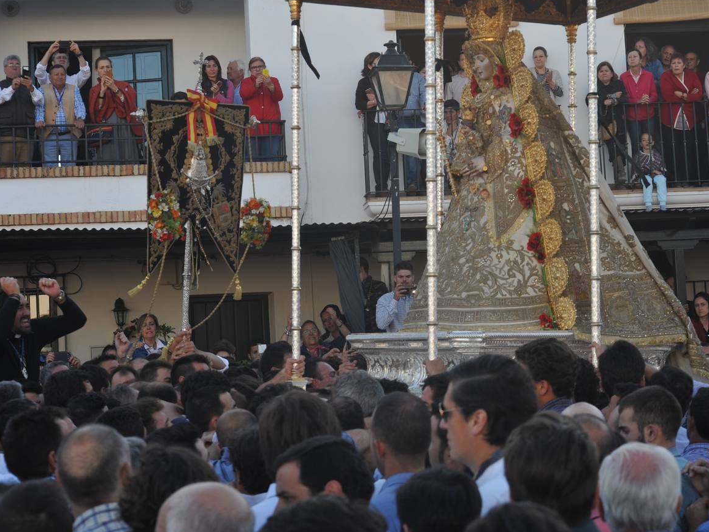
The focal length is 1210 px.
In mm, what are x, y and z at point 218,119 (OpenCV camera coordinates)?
(-1238, -1324, 10975)

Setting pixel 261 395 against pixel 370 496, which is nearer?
pixel 370 496

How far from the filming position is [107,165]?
16.0 m

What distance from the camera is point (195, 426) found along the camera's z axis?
532cm

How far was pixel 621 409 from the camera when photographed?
5.06 m

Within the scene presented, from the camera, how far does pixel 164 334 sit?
16319 mm

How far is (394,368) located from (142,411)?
3.91m

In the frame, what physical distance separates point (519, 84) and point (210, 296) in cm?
848

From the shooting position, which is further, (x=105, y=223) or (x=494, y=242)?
(x=105, y=223)

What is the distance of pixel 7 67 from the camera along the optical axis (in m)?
15.7

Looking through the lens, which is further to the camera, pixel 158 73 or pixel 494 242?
pixel 158 73

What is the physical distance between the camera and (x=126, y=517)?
3795 millimetres

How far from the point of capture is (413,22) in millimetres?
17000

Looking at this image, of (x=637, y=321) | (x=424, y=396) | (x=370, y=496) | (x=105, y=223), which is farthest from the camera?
(x=105, y=223)

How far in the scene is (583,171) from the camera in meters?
9.91

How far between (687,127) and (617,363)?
407 inches

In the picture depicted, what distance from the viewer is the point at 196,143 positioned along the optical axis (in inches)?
431

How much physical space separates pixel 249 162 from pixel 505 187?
660cm

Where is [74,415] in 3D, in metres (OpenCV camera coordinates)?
(-1.36, 0.73, 5.90)

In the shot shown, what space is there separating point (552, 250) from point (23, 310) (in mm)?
4022

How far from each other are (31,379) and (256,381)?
79.0 inches

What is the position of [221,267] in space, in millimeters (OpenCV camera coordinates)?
(-1894, 17, 17265)

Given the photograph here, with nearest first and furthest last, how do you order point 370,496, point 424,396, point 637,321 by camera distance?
point 370,496
point 424,396
point 637,321
